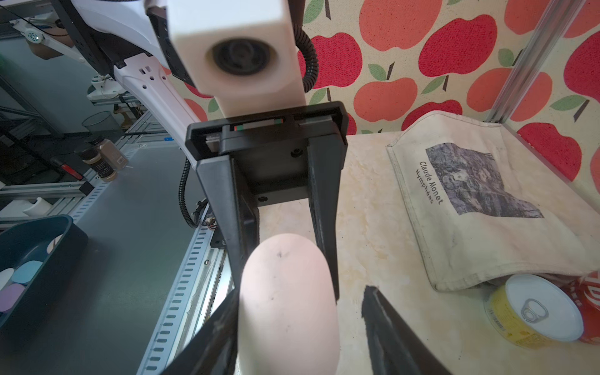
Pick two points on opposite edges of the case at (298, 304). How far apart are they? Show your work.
Actual span ≈ 4.0 cm
Endpoints: (239, 304), (335, 304)
Span in the image = 335 - 239 = 96 px
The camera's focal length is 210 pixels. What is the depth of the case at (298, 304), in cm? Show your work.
Depth = focal length * actual span / span in the image = 210 * 4.0 / 96 = 8.8 cm
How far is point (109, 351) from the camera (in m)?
0.347
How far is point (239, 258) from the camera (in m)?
0.105
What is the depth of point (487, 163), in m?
0.446
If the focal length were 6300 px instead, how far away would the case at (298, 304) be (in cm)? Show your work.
Depth = focal length * actual span / span in the image = 6300 * 4.0 / 96 = 262.5 cm
